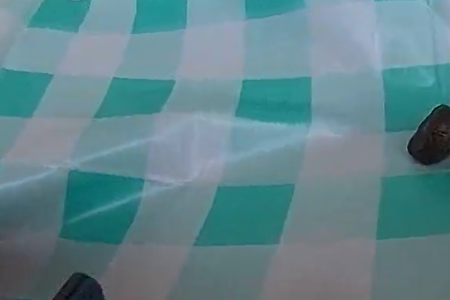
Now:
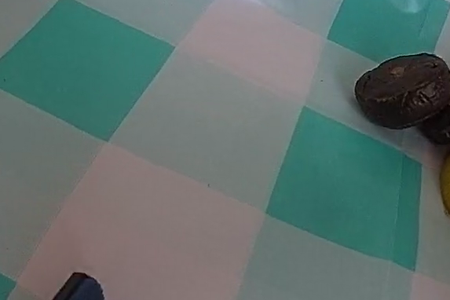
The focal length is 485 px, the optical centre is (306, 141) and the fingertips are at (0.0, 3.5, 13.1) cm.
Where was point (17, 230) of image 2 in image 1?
out of view
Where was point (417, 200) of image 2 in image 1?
out of view
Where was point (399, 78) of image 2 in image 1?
[426, 131]
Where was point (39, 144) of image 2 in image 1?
[241, 260]
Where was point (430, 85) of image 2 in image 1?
[443, 124]
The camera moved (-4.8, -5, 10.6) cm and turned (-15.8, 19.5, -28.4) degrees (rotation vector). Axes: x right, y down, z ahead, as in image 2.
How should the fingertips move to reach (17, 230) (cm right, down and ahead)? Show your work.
In image 1: out of view, so can't triangulate
Depth by eye: about 11.9 cm
Right of the camera: about -8.2 cm
Down from the camera: about 2.5 cm
Offset = (right, down, depth) - fingertips = (-8.2, 2.5, 11.9) - (0.0, 3.5, 13.1) = (-8.2, -1.0, -1.2) cm
Is that point where the fingertips would close? no
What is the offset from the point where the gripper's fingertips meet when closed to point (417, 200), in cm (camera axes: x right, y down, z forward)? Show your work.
In image 1: out of view, so can't triangulate
Depth by eye: about 18.7 cm
Right of the camera = (x - centre x) * depth / focal length = (417 - 306) * 18.7 / 485 = 4.3 cm
Down from the camera = (y - centre y) * depth / focal length = (200 - 141) * 18.7 / 485 = 2.3 cm
Offset = (right, down, depth) - fingertips = (4.3, 2.3, 18.7) - (0.0, 3.5, 13.1) = (4.3, -1.2, 5.6) cm
Is that point where the fingertips would close? no
